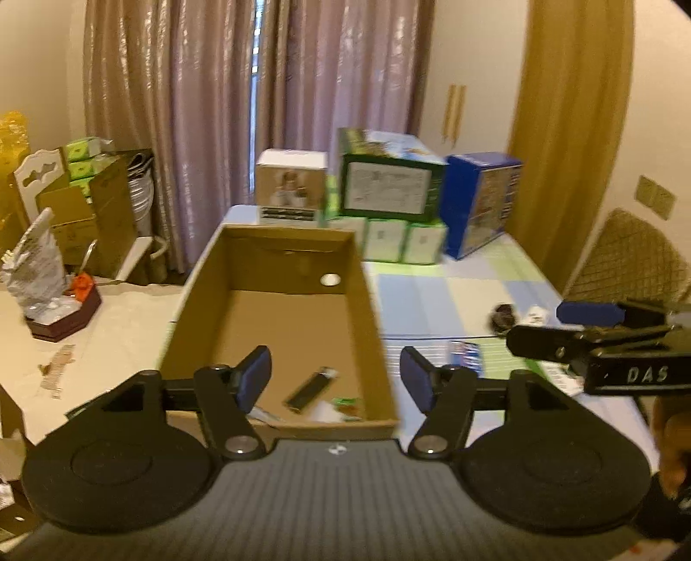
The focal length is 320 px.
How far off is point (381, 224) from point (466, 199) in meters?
0.198

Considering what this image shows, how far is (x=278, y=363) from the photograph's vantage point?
436 mm

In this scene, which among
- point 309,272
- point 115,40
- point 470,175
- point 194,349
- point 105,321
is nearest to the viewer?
point 194,349

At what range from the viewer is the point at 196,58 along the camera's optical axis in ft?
3.925

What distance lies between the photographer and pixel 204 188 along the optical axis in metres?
1.602

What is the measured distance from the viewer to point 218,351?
43.9 cm

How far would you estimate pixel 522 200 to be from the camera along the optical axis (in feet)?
2.821

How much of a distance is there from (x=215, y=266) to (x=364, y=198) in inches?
12.04

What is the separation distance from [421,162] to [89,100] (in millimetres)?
1810

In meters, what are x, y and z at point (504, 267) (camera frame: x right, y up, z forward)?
(0.408, 0.016, 0.713)

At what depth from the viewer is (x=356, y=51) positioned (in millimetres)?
1254

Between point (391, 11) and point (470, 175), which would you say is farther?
point (391, 11)

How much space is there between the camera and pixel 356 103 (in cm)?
140.7

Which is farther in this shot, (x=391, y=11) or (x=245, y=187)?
(x=245, y=187)

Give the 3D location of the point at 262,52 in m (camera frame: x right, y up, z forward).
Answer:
(-0.340, 1.020, 1.202)

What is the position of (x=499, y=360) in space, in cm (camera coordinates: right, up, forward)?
(26.7, -14.2, 47.2)

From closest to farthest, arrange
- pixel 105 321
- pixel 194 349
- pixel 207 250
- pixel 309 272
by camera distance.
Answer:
pixel 194 349
pixel 207 250
pixel 309 272
pixel 105 321

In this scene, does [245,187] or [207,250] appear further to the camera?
[245,187]

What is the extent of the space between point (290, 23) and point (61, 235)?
1.319 meters

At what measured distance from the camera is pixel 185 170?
1.494 meters

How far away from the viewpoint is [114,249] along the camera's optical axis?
1033mm

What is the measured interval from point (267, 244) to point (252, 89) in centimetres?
119.1

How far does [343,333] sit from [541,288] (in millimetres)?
503
